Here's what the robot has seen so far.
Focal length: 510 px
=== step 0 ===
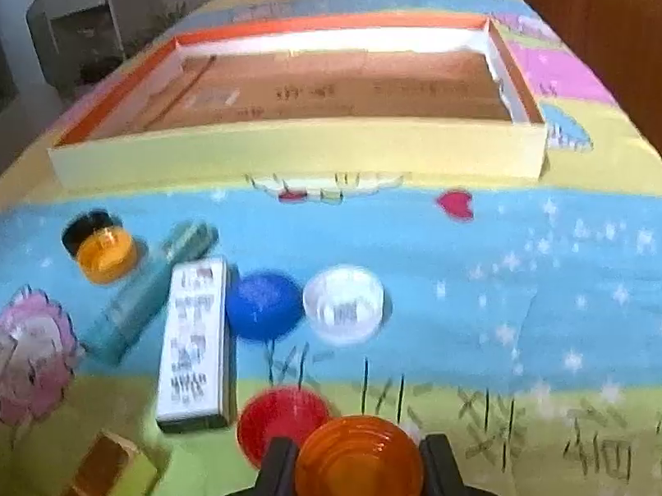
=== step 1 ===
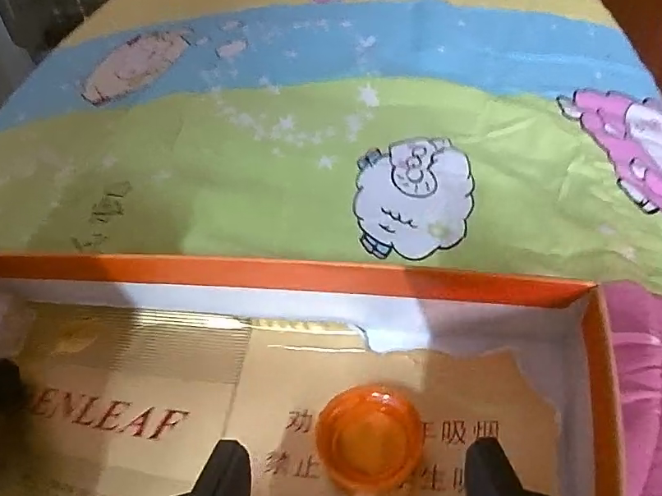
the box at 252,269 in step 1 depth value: 15.2cm
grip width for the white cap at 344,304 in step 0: 3.2cm
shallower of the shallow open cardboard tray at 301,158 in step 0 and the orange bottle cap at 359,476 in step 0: The orange bottle cap
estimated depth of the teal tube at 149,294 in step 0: 20.5cm
